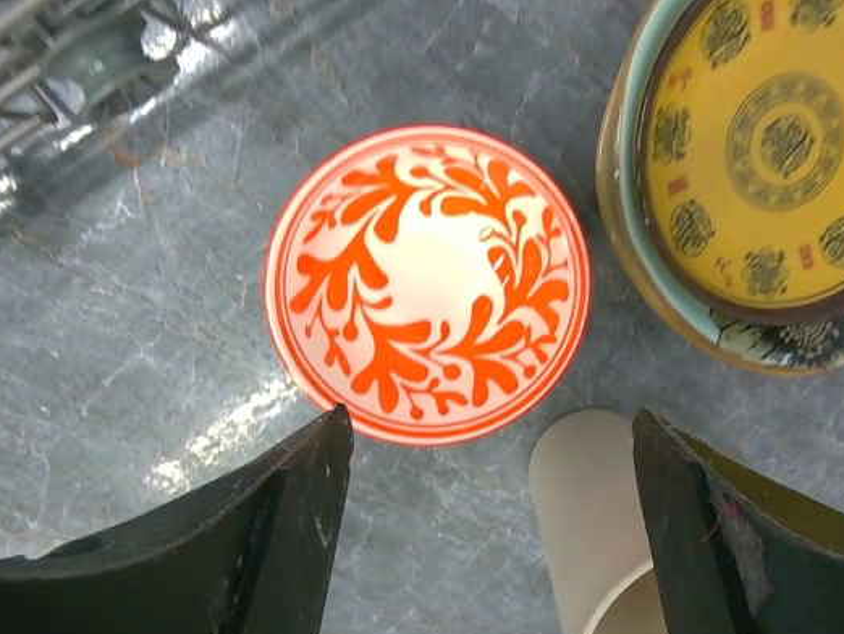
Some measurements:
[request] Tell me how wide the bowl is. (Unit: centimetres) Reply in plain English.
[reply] The span of the bowl from edge to edge is 11.4 cm.
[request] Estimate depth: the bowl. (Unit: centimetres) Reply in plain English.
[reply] The bowl has a depth from the camera of 26.6 cm.
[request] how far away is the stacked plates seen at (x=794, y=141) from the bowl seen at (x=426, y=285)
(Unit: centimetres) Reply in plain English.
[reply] The distance separating the bowl and the stacked plates is roughly 16.6 cm.
